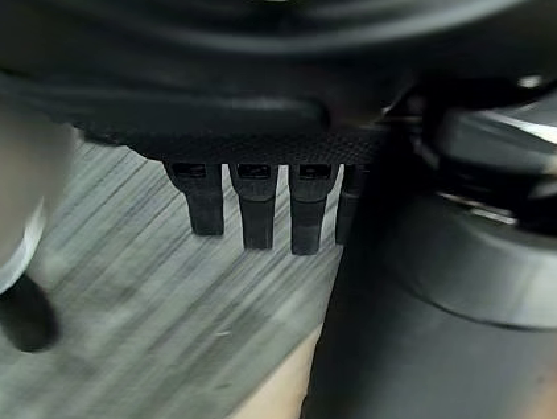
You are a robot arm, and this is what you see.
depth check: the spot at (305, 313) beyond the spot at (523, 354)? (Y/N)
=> Y
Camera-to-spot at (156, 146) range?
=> Around 88 millimetres
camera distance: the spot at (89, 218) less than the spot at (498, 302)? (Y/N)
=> N
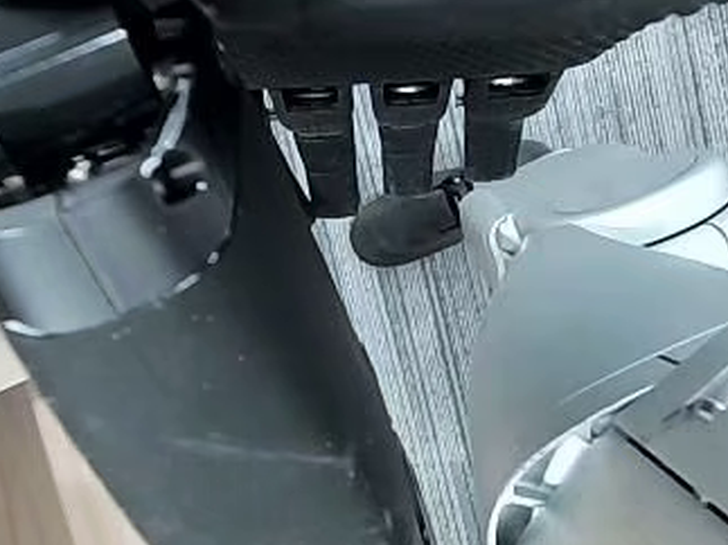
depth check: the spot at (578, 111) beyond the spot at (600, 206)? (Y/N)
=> Y
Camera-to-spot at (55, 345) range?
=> Around 61 millimetres
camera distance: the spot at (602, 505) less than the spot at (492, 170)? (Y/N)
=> Y
